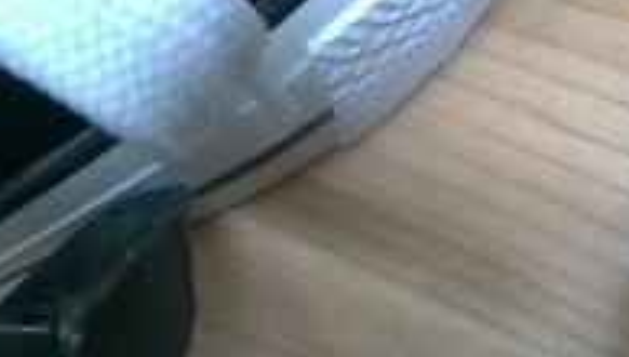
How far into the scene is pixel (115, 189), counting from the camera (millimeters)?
About 86 mm from the camera.
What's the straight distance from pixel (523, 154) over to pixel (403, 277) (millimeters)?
Close to 30 mm.
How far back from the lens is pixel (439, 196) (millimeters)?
Its depth is about 114 mm.
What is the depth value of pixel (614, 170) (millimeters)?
Its depth is about 114 mm.
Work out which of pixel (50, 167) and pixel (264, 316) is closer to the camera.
Pixel (50, 167) is the nearer one.
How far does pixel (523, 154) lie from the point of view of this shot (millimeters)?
116 mm.
